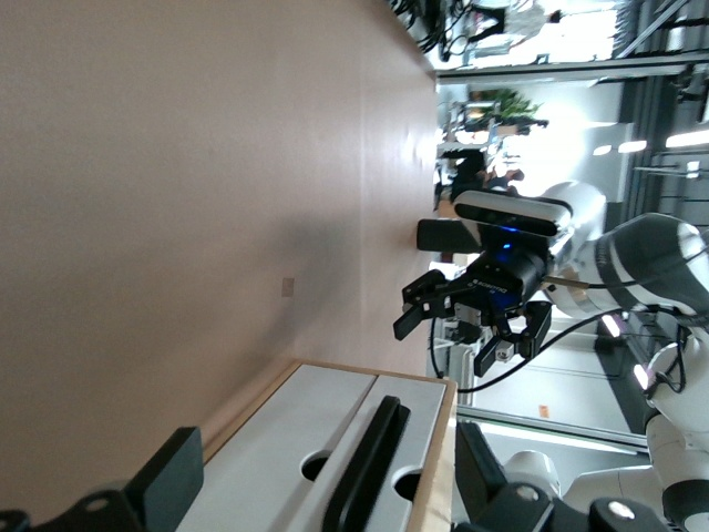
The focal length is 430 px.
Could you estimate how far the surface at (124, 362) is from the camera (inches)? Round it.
12 inches

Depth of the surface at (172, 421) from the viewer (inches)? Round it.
14 inches

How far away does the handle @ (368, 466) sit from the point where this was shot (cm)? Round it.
33 centimeters

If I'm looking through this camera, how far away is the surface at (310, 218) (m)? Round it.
0.58 meters

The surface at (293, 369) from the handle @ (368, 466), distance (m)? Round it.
0.23 meters

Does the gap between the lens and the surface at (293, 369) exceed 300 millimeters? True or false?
true

